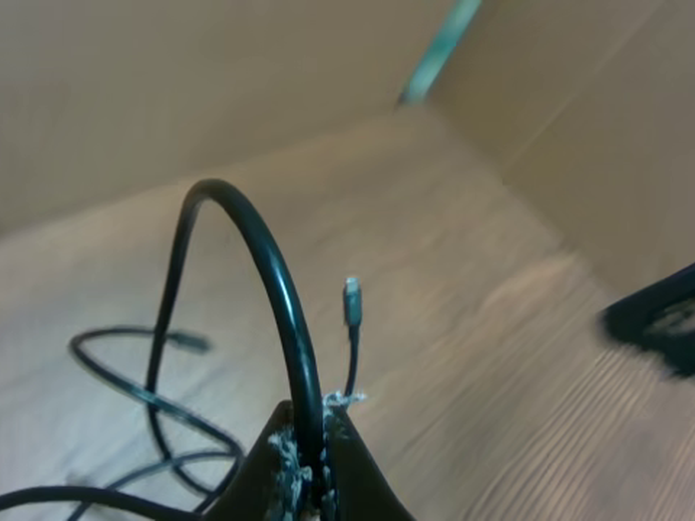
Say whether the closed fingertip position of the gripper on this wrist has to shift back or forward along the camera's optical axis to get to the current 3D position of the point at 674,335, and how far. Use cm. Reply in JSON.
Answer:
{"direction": "forward", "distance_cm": 10.9}

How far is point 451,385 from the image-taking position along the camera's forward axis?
1.985ft

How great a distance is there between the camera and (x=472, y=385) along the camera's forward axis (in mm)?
617

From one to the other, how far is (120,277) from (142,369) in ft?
0.377

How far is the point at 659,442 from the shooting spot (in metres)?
0.678

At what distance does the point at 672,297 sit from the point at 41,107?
503 millimetres

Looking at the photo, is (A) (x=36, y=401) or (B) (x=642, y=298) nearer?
(B) (x=642, y=298)

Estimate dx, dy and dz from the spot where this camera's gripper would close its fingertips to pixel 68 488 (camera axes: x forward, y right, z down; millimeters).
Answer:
(309, -244, 171)

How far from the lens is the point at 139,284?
0.529 m

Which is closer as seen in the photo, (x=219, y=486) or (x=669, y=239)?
(x=219, y=486)

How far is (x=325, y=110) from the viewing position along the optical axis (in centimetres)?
75.4

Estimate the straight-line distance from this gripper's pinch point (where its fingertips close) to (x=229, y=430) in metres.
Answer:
0.427

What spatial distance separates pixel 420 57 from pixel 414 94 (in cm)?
10.5

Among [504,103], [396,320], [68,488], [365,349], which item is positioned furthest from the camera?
[504,103]

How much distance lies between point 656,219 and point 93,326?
0.781 metres

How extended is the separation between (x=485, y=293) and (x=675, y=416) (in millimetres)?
329

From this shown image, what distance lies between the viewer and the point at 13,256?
0.493m

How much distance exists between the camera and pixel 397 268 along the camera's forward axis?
67.7 centimetres

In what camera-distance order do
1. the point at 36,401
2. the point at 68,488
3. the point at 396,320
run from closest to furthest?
the point at 68,488 < the point at 36,401 < the point at 396,320

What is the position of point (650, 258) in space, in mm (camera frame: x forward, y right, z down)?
(753, 468, -3)

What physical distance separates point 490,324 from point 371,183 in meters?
0.280

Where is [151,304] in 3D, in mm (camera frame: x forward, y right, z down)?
(522, -224, 50)

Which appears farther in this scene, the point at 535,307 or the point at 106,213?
the point at 535,307

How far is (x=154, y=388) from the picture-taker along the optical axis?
0.463m

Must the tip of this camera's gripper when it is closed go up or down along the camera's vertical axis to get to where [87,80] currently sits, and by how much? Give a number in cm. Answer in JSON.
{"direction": "up", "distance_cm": 20.7}

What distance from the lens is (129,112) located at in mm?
495

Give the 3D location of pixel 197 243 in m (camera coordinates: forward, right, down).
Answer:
(0.584, -0.190, -0.021)
